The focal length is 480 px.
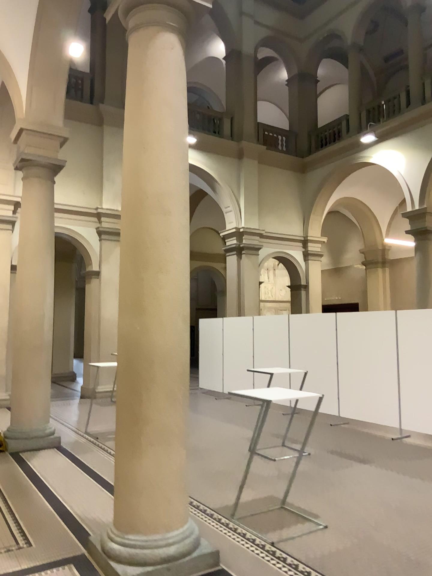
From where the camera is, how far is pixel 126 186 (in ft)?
11.6

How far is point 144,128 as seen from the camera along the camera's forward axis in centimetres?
354

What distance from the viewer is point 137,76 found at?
366 cm

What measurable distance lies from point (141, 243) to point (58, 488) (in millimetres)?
3003

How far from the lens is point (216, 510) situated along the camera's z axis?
4.30 meters

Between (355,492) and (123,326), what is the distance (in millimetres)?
2957

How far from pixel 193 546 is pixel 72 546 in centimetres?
102

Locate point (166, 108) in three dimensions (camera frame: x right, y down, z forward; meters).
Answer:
(-0.36, -1.28, 3.52)

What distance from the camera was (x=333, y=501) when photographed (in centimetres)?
448

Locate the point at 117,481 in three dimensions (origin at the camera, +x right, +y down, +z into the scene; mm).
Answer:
(-690, 1405, 3363)

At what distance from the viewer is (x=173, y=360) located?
337 centimetres

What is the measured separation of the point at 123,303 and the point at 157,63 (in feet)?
5.93

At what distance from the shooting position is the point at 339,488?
4824mm

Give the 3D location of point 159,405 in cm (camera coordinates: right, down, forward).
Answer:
(-38, 85, 331)

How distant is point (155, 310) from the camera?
3.36 metres

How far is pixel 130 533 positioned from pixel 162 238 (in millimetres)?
2054

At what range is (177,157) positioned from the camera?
11.5ft
